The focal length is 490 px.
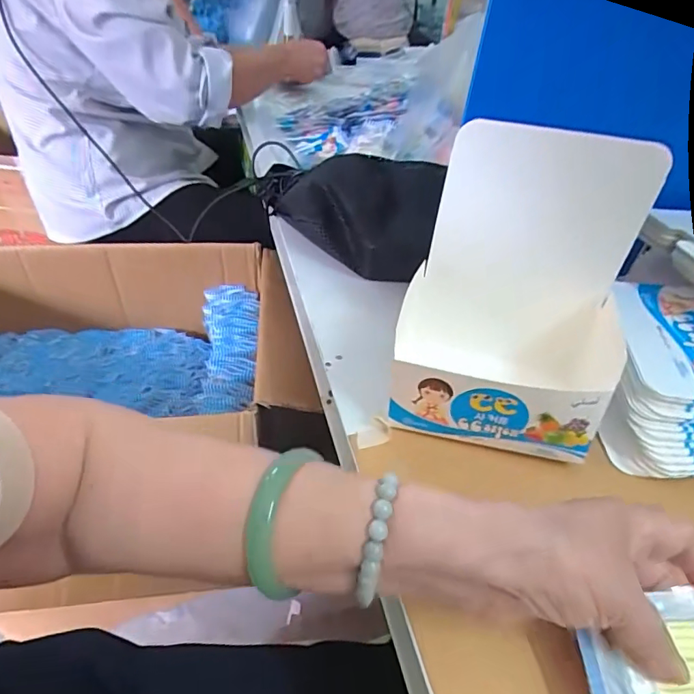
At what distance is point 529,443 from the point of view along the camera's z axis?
0.341 m

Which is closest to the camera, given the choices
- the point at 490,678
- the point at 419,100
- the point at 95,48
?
the point at 490,678

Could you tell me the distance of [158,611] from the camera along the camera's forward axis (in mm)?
457

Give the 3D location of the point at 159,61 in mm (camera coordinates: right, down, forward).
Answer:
(-270, -411, 702)

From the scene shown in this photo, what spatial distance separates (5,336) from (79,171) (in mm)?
306

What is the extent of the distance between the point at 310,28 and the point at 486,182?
164.5cm

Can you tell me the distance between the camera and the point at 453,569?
0.728ft

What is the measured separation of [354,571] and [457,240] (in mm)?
249

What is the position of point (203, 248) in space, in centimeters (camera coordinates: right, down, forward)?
(-21.9, -15.0, 74.2)

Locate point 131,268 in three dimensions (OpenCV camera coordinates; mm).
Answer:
(-338, -124, 765)

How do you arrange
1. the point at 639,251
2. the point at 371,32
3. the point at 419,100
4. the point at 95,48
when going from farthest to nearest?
the point at 371,32, the point at 95,48, the point at 419,100, the point at 639,251

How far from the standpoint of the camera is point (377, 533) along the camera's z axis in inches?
9.01

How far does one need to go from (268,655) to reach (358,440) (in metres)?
0.234

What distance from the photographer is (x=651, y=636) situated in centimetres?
23.1

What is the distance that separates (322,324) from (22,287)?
0.583m

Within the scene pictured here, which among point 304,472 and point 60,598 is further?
point 60,598

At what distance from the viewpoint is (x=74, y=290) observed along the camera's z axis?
0.780 metres

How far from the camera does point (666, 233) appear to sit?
0.406 meters

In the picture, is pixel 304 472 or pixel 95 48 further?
pixel 95 48

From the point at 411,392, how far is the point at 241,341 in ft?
1.312

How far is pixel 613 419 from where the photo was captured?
353mm

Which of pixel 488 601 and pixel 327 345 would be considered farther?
pixel 327 345

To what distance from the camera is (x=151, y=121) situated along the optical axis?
2.751 feet
